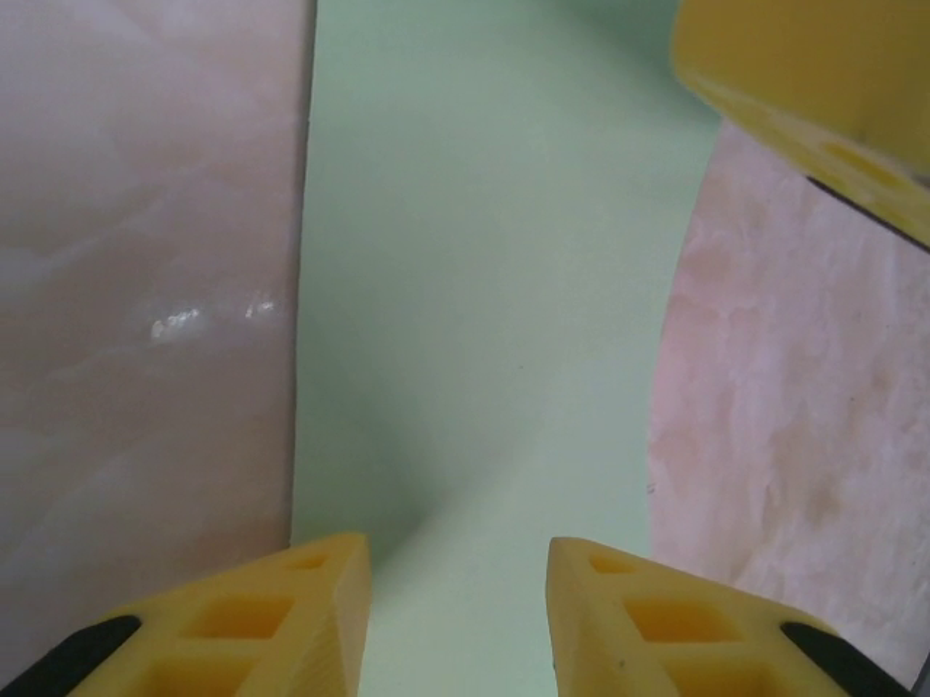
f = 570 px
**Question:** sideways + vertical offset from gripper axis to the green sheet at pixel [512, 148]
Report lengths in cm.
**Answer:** right: 1.1 cm and up: 5.8 cm

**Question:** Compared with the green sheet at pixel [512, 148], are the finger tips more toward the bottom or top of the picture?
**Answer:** bottom

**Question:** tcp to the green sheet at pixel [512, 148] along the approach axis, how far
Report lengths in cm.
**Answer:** 5.8 cm

